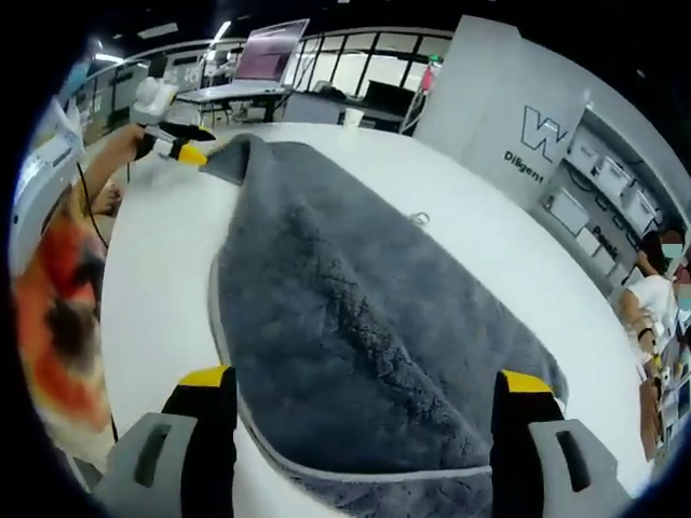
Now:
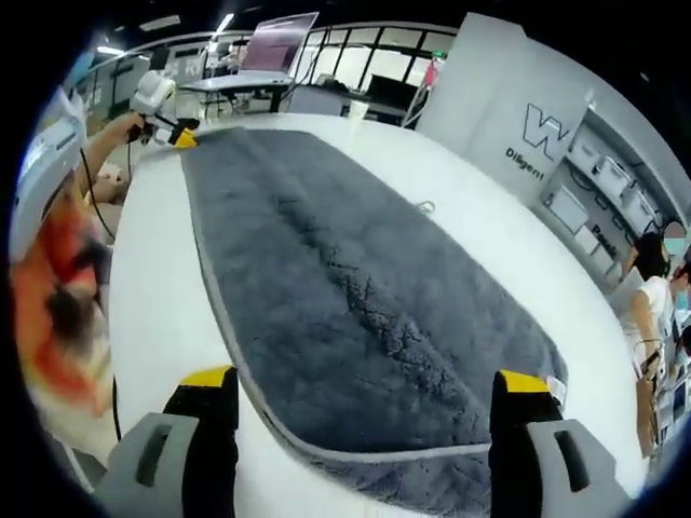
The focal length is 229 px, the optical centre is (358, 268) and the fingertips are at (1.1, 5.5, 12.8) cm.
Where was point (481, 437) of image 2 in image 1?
[471, 462]
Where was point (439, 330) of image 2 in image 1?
[432, 353]
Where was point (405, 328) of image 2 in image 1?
[397, 350]
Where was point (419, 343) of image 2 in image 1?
[410, 367]
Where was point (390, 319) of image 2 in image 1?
[382, 339]
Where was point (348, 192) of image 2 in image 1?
[343, 204]
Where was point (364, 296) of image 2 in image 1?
[358, 313]
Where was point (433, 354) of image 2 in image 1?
[424, 379]
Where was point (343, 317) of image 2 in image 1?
[334, 335]
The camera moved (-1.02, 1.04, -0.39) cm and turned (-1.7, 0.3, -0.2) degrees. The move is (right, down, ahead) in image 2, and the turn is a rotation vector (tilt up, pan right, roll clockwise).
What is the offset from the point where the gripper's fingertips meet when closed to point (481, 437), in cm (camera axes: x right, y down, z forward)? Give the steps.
In image 1: (471, 462)
Lens distortion: noticeable, but triangulation still works here
Corrected for the turn = (471, 462) rotated by (1.7, -0.3, 0.2) degrees = (466, 451)
Parallax in x = 466 - 481 = -15 px
Pixels from centre = 466 - 358 = 108 px
Depth = (focal length * move right - pixels from centre * move ahead) / parallax = (229 * (-1.02) - 108 * (-0.39)) / (-15) = (-233.58 - (-42.12)) / (-15) = -191.46 / (-15) = 12.8 cm
Right of the camera ~ 10.1 cm
Down from the camera ~ 13.8 cm
From the fingertips = (right, down, depth) - fingertips = (10.1, 13.8, 12.8) - (1.1, 5.5, 12.8) = (9.0, 8.3, 0.0) cm
Would closing now pinch that exact spot? no
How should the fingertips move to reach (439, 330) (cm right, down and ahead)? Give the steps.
In image 1: (432, 353)
Lens distortion: too large to triangulate
Depth ~ 19.4 cm
Right of the camera ~ 7.4 cm
Down from the camera ~ 5.6 cm
From the fingertips = (right, down, depth) - fingertips = (7.4, 5.6, 19.4) - (1.1, 5.5, 12.8) = (6.3, 0.1, 6.6) cm
Would closing now pinch that exact spot? no
